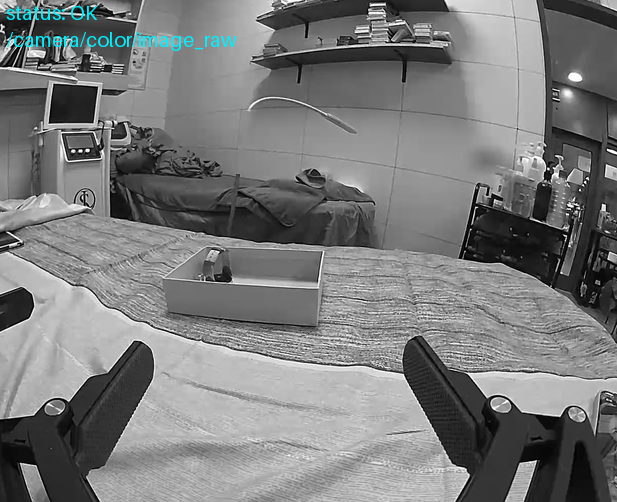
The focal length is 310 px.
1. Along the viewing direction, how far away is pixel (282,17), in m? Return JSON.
{"result_m": 1.57}
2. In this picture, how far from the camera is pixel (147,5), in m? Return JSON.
{"result_m": 2.05}
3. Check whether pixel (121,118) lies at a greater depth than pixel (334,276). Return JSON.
{"result": true}
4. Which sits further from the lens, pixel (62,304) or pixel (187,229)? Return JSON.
{"result": "pixel (187,229)"}
